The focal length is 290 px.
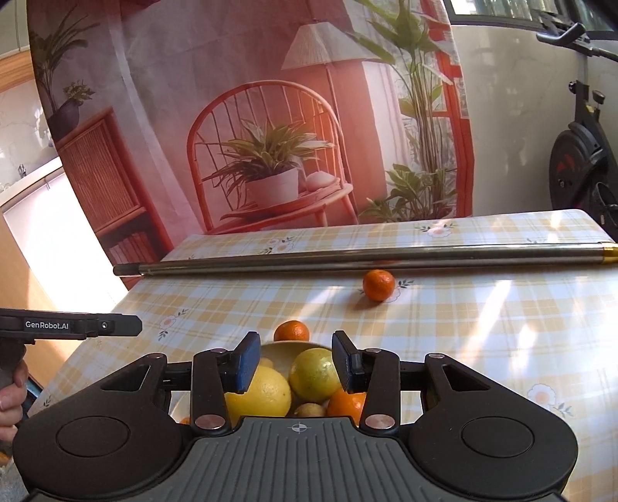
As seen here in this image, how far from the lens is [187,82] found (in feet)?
1.794

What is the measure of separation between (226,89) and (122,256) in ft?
1.724

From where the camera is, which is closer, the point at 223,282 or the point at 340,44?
the point at 223,282

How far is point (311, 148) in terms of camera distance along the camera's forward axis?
0.708m

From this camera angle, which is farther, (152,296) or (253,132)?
(253,132)

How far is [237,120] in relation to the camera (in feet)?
2.054

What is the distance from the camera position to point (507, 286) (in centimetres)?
27.6

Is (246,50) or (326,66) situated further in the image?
(326,66)

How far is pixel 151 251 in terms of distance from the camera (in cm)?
72.8

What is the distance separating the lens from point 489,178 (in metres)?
1.102

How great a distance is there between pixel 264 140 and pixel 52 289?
3.417 feet

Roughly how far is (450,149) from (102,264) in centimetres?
146.9

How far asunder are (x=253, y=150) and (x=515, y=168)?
4.026ft

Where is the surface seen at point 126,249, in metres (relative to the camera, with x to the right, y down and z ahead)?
(-0.473, -0.059, 0.702)

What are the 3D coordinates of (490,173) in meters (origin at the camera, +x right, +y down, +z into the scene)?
(0.923, -0.462, 1.090)

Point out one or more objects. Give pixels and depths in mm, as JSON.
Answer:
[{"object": "bowl", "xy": [276, 353], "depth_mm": 279}, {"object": "pole", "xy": [347, 258], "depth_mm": 380}]

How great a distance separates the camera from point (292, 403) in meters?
0.231

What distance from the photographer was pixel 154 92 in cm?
53.7
